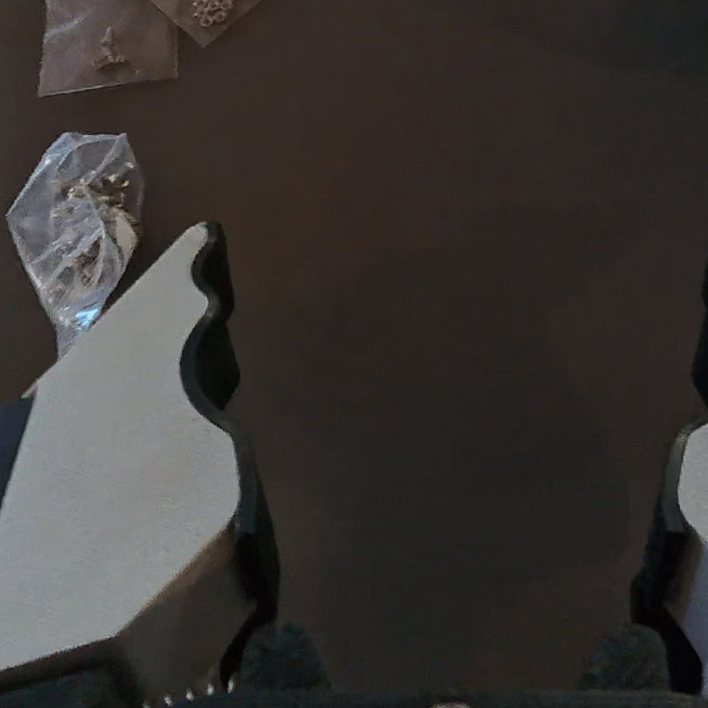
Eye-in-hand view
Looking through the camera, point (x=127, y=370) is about 0.099 meters away.
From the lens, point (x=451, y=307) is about 0.164 meters away.
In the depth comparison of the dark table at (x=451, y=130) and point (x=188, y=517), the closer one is point (x=188, y=517).
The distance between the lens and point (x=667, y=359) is 0.146 meters.
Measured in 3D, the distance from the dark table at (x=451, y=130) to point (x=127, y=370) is 0.115 meters.
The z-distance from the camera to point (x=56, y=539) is 0.079 meters.
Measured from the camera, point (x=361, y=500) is 0.158 meters away.
